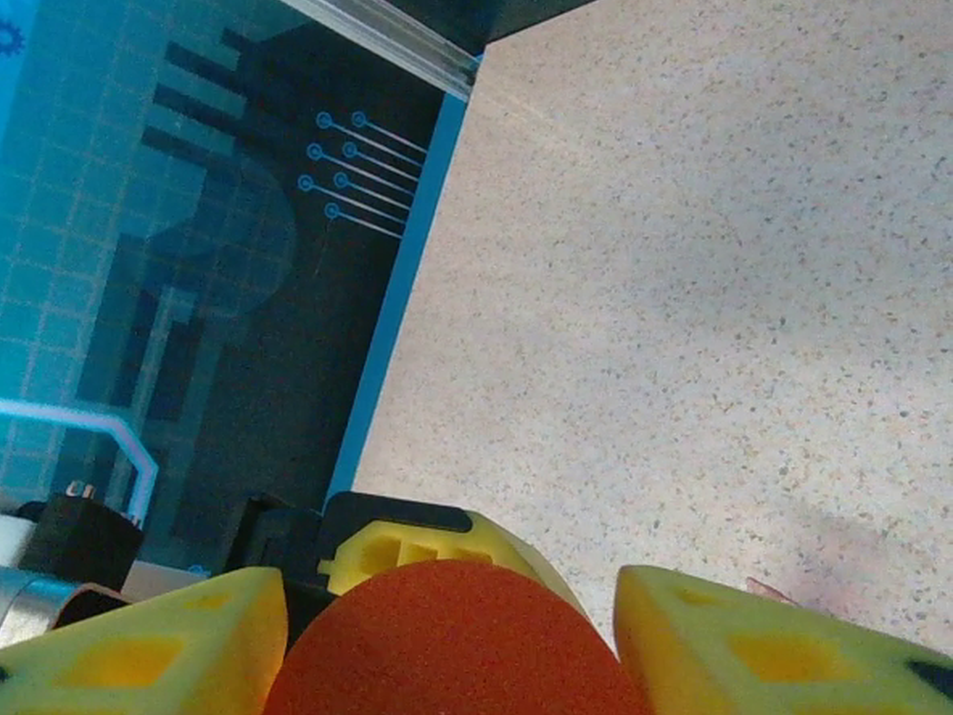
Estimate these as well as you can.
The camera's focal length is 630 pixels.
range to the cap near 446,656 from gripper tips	0.7 in
